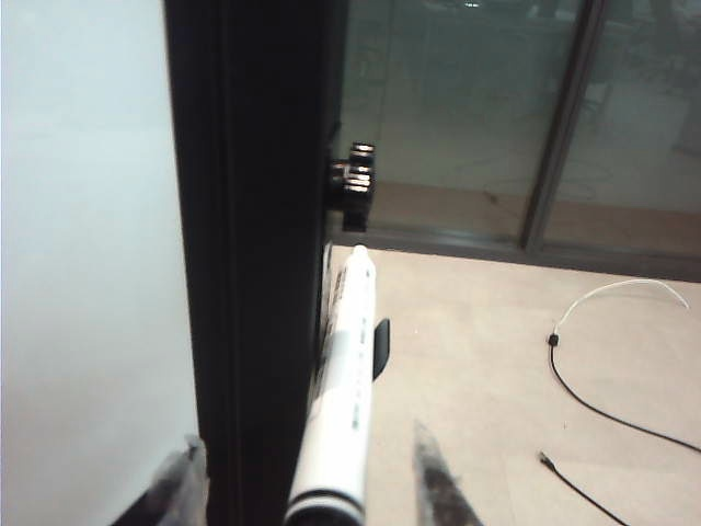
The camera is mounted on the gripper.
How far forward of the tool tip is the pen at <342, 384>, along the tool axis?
2.7 centimetres
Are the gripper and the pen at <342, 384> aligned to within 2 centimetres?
yes
